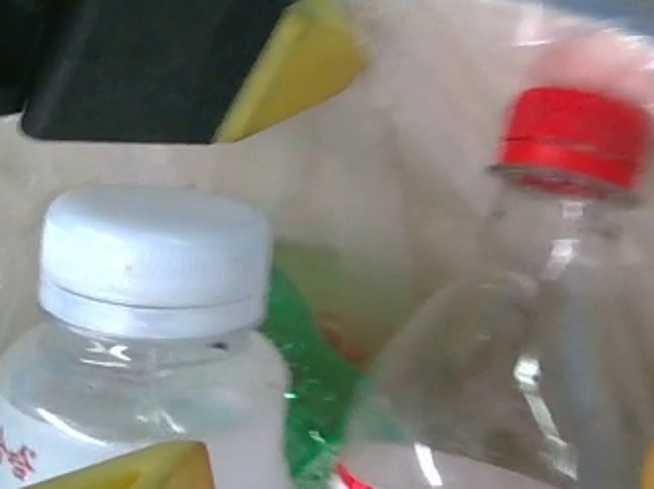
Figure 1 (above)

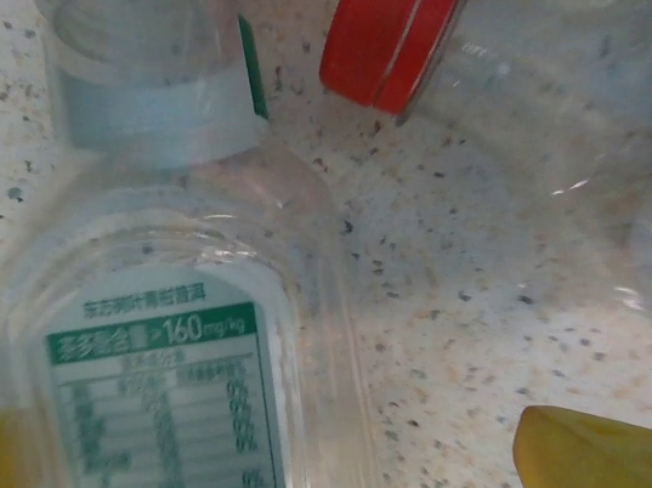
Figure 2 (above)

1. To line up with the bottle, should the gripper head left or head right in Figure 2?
left
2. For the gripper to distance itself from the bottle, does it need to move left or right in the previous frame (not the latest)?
right
